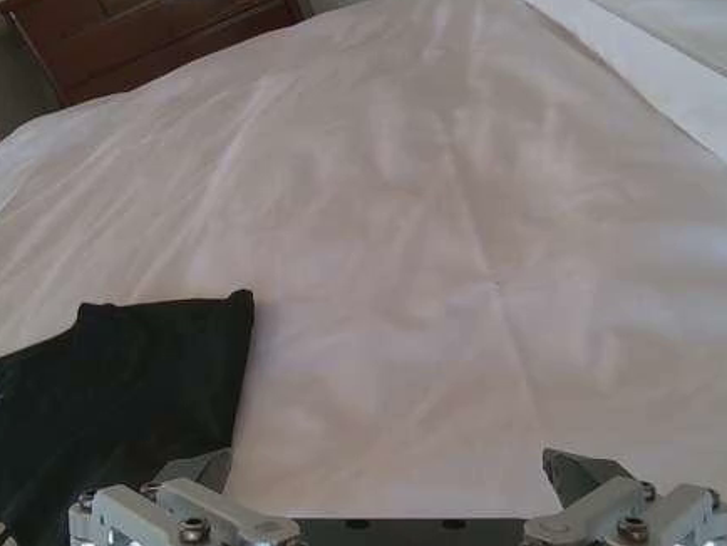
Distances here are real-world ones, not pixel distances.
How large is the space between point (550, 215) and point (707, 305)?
0.457 feet

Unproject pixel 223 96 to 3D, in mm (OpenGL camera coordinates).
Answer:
(-219, 275, -1039)

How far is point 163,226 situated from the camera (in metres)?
0.685

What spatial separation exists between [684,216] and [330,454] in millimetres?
255

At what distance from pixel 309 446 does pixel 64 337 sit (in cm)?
28.9

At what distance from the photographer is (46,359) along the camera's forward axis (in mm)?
532

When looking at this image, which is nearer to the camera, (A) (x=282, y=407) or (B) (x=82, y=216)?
(A) (x=282, y=407)

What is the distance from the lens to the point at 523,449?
1.029ft

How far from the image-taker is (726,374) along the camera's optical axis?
302 mm

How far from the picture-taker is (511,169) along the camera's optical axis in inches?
20.88

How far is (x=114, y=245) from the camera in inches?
27.41

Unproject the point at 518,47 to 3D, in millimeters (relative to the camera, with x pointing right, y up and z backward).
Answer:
(170, 246, -733)

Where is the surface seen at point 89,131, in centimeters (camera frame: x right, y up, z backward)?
(-48.5, 25.0, -116.7)

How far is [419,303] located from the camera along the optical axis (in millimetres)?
436

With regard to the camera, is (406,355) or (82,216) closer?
(406,355)

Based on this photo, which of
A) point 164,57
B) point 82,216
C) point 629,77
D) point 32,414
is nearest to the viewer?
point 32,414

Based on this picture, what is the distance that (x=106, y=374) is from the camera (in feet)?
1.595

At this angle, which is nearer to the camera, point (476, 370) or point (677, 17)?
point (476, 370)

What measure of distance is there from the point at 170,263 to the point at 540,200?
1.108ft

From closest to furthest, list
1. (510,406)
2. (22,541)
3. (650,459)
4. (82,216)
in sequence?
(650,459) → (510,406) → (22,541) → (82,216)

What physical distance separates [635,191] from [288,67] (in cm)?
72.0

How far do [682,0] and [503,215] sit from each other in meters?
0.222

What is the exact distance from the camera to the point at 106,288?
2.024 feet
